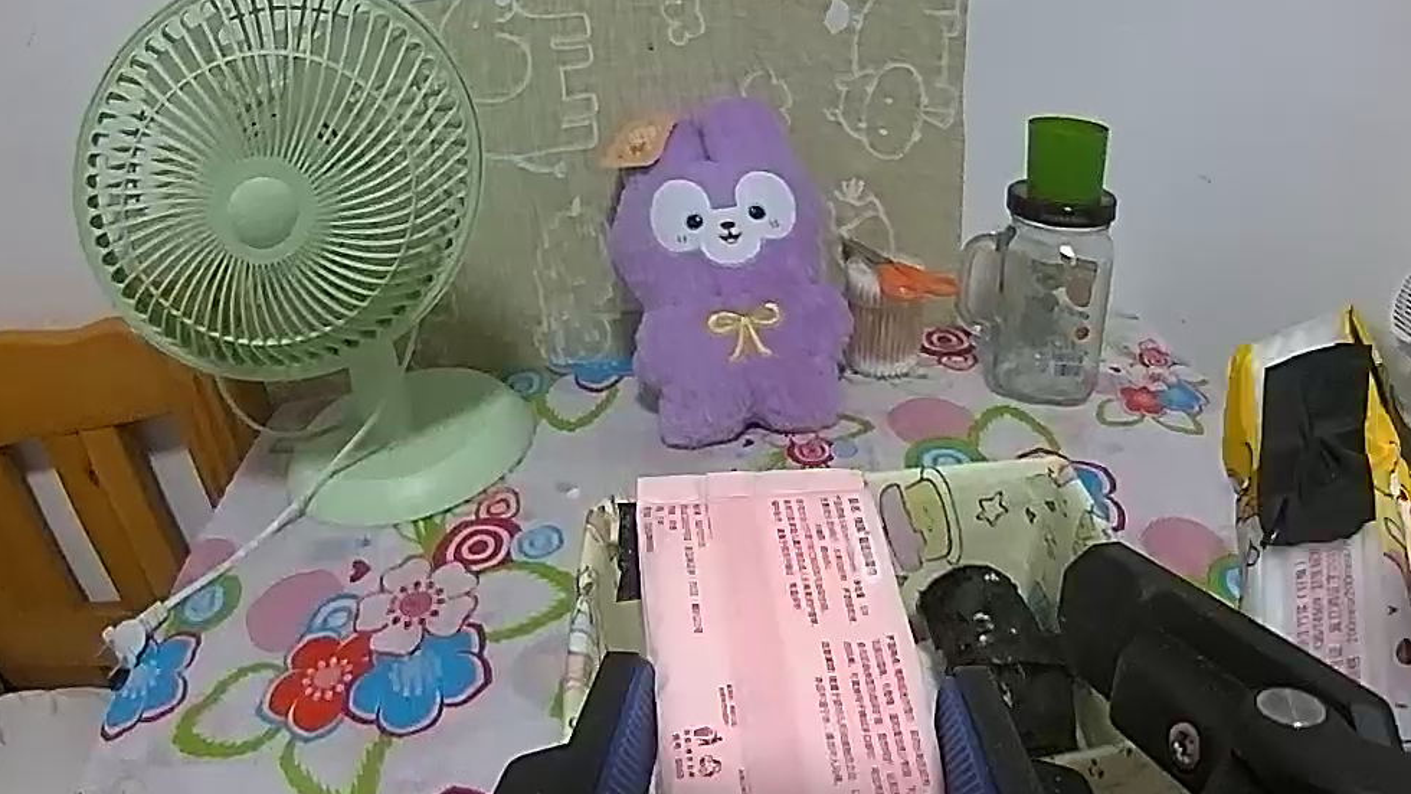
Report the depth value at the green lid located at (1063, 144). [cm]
Roughly 50.5 cm
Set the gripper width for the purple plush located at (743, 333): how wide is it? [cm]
Roughly 12.0 cm
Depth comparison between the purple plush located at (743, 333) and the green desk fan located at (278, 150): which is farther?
The purple plush
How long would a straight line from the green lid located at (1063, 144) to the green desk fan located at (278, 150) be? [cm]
Roughly 43.8 cm
